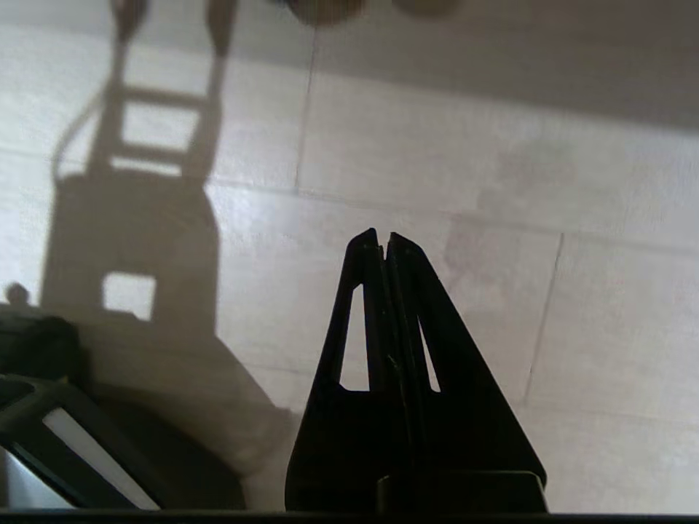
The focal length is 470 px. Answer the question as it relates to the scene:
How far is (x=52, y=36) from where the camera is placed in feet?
1.543

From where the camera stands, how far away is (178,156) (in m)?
0.488

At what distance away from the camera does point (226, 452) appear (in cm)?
54.1

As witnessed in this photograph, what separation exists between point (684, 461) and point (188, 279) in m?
0.596

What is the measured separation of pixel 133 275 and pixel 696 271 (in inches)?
23.71

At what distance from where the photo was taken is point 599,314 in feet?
1.646

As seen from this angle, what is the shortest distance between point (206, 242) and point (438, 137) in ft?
0.877

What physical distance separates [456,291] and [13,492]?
407 millimetres

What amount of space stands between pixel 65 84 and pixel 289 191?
25.5 cm

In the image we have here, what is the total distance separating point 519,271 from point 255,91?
0.332m

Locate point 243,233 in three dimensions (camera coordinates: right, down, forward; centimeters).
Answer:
(-11.3, -3.0, 50.0)

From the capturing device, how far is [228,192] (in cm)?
49.3

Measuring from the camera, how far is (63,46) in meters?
0.472

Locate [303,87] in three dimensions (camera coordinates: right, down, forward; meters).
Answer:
(-0.047, -0.176, 0.474)

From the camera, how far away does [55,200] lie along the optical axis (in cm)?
49.8

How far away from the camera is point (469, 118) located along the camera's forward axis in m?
0.474

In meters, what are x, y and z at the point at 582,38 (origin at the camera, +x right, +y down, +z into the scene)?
(0.228, -0.218, 0.456)

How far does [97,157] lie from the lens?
490mm
